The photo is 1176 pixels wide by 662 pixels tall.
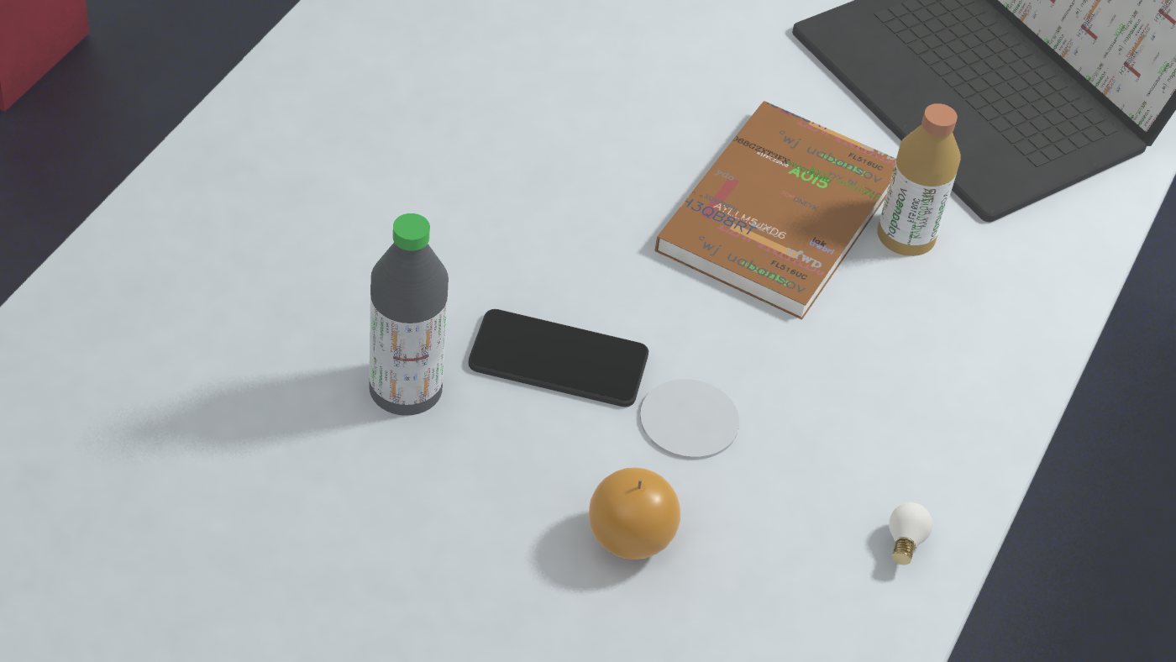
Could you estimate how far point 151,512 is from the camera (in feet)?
5.783

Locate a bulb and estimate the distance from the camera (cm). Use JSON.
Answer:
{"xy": [909, 530], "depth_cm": 178.1}

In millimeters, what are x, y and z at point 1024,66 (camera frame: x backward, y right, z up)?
(-2216, 456, 276)

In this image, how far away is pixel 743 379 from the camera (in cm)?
191.6

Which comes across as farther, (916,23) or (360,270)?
(916,23)

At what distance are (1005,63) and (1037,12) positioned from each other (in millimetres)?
71

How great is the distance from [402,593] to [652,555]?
0.682 ft

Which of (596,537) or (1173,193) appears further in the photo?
(1173,193)

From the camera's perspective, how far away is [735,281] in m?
1.985

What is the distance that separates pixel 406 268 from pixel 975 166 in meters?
0.662

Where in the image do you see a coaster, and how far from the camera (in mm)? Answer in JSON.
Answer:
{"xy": [690, 419], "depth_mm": 1874}

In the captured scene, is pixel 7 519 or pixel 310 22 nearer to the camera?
pixel 7 519

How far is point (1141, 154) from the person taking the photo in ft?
7.093

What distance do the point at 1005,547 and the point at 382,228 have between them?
1080 millimetres

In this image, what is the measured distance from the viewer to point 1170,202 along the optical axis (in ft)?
10.360

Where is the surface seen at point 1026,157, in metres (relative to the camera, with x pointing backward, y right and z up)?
(-2.126, 0.439, 0.174)

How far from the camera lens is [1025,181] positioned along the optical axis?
2.103 m

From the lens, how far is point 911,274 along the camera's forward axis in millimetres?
2021

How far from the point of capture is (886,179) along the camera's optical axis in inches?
81.69
